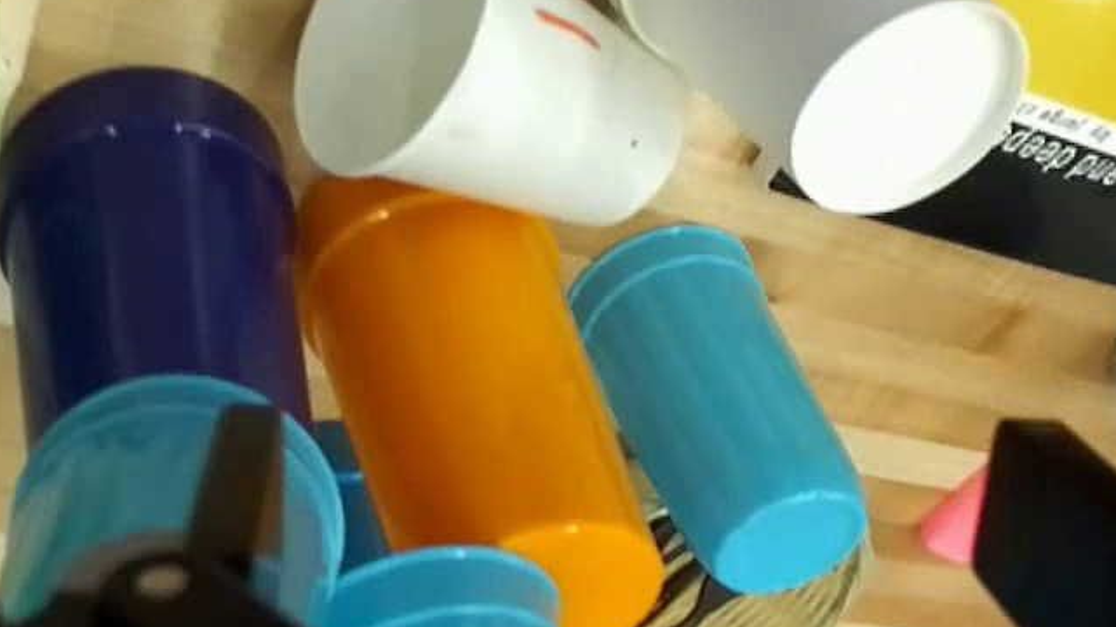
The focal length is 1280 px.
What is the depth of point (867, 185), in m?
0.306
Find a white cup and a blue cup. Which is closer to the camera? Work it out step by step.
White cup: at (479, 91), depth ≈ 31.6 cm
Blue cup: at (719, 417), depth ≈ 41.1 cm
Depths: 31.6 < 41.1
Answer: white cup
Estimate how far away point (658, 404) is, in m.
0.427
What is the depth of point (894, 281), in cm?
50.5
